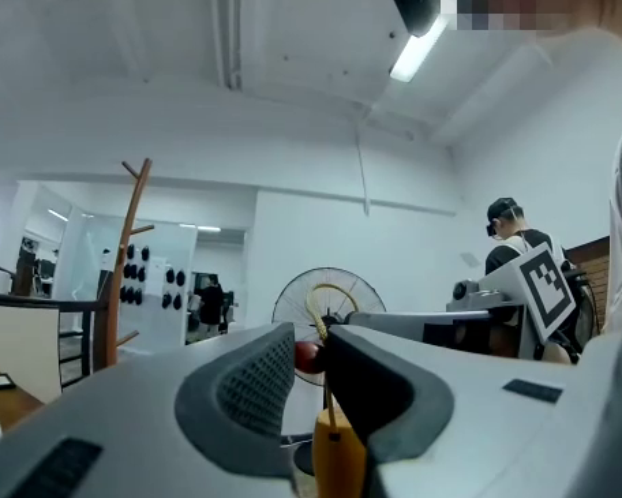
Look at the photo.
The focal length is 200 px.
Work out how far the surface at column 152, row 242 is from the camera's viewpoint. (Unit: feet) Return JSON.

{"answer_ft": 10.3}

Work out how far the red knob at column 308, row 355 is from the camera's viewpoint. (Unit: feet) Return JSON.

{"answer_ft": 0.3}

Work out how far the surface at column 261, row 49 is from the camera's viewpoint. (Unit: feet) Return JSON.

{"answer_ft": 4.8}

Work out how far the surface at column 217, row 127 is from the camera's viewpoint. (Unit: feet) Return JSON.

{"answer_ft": 5.8}

